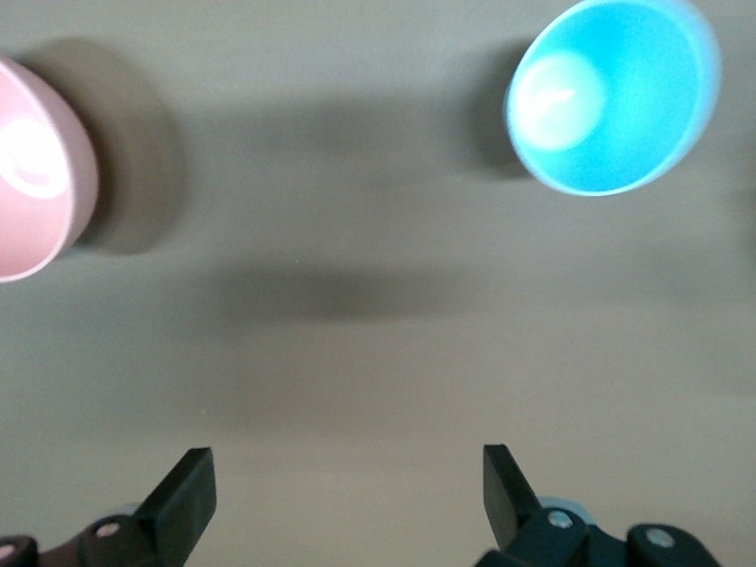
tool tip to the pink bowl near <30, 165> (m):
0.296
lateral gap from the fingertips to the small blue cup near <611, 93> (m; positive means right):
0.134
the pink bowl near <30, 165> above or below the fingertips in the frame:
above
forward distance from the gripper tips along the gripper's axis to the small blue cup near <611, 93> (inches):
3.7
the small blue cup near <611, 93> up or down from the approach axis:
up
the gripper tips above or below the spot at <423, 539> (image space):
above
